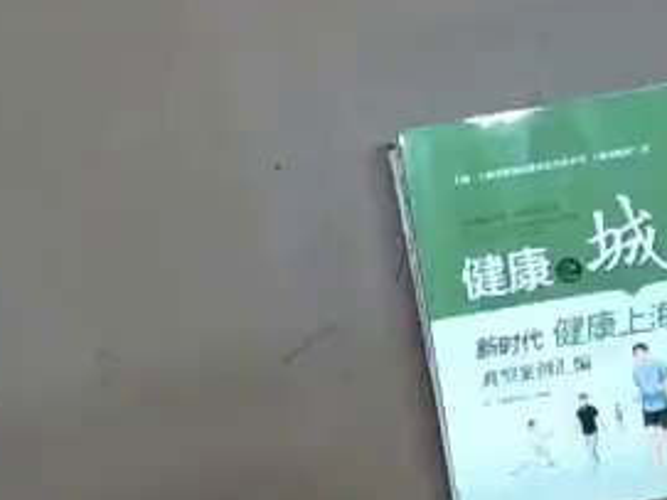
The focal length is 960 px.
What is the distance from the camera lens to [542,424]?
558 millimetres

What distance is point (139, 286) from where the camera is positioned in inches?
23.86

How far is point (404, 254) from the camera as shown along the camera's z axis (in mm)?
600

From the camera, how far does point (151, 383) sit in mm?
606

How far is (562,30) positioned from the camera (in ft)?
1.959

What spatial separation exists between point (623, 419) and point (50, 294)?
1.189 ft

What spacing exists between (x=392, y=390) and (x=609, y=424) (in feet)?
0.440

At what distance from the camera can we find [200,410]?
0.605 meters

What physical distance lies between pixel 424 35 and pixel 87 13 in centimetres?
21.1

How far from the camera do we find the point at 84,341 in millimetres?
607

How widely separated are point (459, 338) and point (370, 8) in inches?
8.38

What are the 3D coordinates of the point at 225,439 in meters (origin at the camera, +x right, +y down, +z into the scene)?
(-0.069, 0.121, 0.604)

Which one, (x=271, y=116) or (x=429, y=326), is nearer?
(x=429, y=326)

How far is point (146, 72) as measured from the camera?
1.985 feet

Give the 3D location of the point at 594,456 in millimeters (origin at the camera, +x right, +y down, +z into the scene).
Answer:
(155, 123, 557)

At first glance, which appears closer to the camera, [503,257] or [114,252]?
[503,257]

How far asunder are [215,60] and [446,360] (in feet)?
0.772

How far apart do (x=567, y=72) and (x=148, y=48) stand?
262 millimetres

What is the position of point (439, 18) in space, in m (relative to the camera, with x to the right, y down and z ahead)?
(0.066, -0.144, 0.599)

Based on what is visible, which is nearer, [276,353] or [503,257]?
[503,257]

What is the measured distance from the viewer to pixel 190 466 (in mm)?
605
